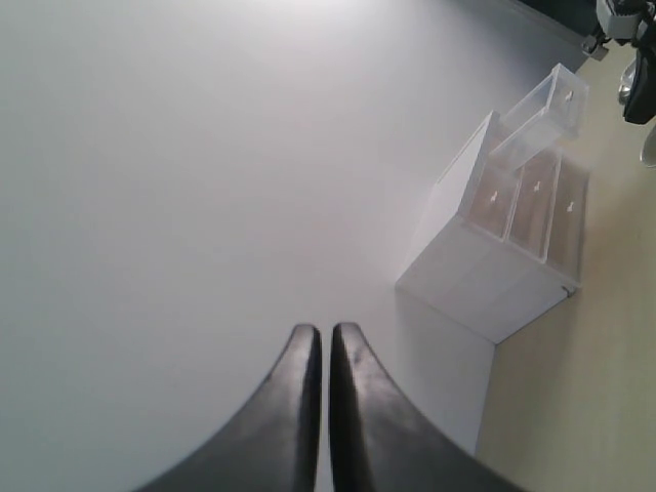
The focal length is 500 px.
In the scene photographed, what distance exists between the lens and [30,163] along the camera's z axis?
0.575m

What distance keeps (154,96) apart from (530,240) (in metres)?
0.518

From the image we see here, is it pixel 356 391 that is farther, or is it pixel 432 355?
pixel 432 355

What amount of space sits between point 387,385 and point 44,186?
58.0 centimetres

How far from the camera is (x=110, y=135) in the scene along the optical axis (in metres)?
0.632

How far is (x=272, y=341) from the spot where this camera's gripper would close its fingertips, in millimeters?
457

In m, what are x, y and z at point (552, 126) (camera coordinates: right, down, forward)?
(0.264, -0.114, 0.594)

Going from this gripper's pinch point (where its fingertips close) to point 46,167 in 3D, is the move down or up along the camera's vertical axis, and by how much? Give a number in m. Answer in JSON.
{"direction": "up", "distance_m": 0.096}

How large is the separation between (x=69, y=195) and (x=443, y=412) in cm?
49.3

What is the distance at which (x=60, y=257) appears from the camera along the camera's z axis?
0.531 m

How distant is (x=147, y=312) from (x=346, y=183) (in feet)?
1.082

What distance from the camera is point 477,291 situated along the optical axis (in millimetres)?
620

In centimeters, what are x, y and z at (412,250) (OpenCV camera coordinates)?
(11.3, 3.5, 66.6)

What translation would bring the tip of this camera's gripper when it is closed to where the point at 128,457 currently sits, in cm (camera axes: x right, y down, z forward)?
(-17.7, 17.8, 33.8)

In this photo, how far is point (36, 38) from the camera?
0.672 meters

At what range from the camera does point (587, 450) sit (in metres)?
0.422

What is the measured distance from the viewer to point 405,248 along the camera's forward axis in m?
0.702

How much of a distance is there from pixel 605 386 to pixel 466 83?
2.219 ft

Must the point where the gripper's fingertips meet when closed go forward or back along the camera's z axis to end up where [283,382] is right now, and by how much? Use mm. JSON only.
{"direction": "back", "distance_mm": 32}

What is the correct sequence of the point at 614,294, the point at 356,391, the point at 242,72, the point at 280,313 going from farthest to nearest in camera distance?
the point at 242,72, the point at 280,313, the point at 614,294, the point at 356,391

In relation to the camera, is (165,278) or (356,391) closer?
(356,391)

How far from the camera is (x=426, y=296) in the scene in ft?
2.157

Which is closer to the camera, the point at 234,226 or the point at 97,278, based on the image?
the point at 97,278

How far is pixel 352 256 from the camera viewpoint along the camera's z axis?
0.662 metres

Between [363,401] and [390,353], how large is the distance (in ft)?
1.784

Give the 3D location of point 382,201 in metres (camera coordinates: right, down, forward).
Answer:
(0.082, -0.033, 0.736)

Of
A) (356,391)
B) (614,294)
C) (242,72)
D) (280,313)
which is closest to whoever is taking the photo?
(356,391)
